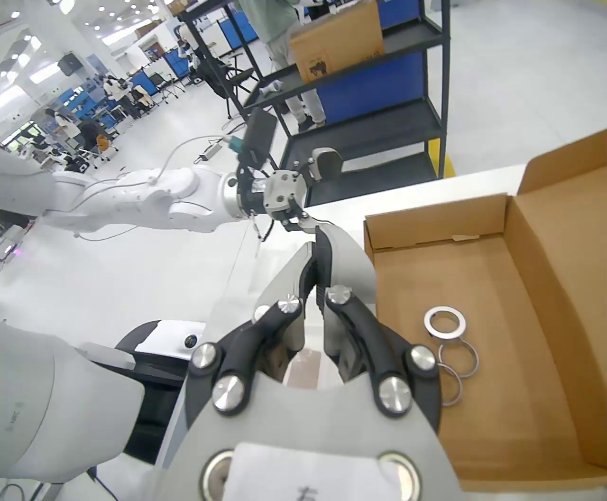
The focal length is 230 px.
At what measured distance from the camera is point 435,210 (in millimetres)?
350

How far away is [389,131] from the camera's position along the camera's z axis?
113.7cm

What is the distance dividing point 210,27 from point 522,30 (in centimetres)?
498.6

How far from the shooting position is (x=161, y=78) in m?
4.659

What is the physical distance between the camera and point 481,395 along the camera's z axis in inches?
9.98

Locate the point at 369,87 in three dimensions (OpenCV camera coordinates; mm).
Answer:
(308, -841, 1248)

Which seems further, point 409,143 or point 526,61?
point 526,61

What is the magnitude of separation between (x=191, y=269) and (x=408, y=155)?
1771 mm

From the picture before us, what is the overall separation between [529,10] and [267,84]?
11.934 feet

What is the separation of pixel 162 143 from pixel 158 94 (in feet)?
7.325

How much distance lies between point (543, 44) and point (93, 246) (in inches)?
198.10

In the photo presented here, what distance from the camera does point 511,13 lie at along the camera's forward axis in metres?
2.460

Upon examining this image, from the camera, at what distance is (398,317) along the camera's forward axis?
34.0 cm

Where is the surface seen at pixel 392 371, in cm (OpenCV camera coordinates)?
(2.2, 3.7, 6.3)

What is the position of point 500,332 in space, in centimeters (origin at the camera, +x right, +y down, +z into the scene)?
(23.7, 12.0, 28.3)

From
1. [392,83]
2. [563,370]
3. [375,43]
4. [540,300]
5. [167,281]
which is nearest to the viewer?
[563,370]

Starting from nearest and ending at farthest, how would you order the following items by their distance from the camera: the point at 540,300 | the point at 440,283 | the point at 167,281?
the point at 540,300, the point at 440,283, the point at 167,281

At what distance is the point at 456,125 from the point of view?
1.588 meters

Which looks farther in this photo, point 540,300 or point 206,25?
point 206,25

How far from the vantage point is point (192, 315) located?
145.9 centimetres

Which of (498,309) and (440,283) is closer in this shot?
(498,309)

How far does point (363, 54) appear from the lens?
0.794 metres

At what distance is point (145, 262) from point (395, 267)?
228.4cm
